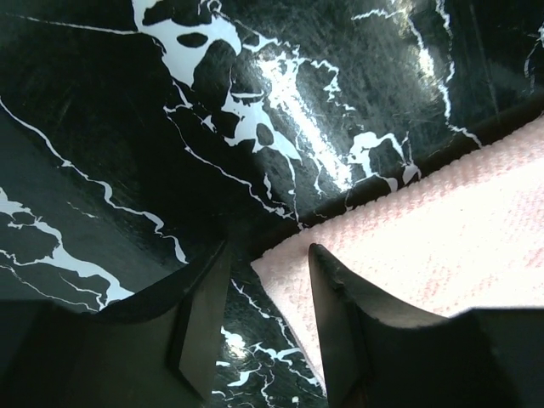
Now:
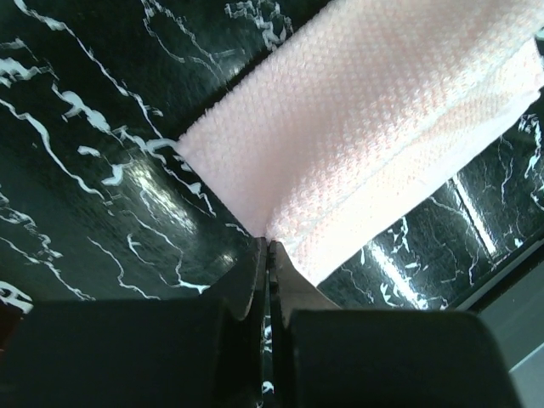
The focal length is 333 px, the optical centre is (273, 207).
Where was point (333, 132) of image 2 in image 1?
hidden
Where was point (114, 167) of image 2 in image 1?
[241, 372]
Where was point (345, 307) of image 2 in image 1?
on the gripper
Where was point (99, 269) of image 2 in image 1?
out of view
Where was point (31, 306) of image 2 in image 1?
on the gripper
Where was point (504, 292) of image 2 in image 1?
out of view
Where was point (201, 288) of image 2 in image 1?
on the gripper
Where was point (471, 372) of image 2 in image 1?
on the gripper
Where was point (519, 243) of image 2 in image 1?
out of view
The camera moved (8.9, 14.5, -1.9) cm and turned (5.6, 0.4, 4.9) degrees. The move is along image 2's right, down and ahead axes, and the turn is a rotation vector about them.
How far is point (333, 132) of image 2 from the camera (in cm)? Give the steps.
Match in image 1: hidden, so can't triangulate
Depth ≈ 20.7 cm
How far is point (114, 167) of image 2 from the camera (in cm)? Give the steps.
Match in image 1: (241, 372)
Lens distortion: small
Corrected for the turn = (241, 372) rotated by (-5.6, -0.4, -4.9) degrees = (253, 417)
Disparity in y = 417 − 167 = 250 px
Pixels from centre = 417 − 207 = 210 px
Depth = (focal length × move down − pixels from centre × move ahead) / disparity = (333 × 14.5 − 210 × (-1.9)) / 250 = (4828.5 − (-399)) / 250 = 5227.5 / 250 = 20.9 cm
